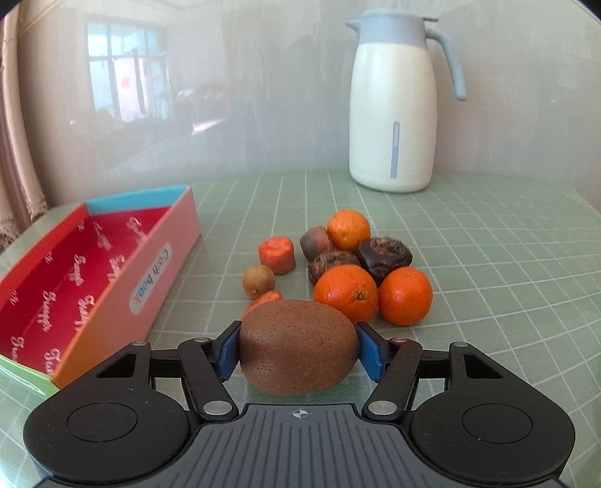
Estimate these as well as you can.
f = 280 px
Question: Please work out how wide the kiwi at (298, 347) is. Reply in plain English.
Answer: The real width of the kiwi at (298, 347) is roughly 5.6 cm.

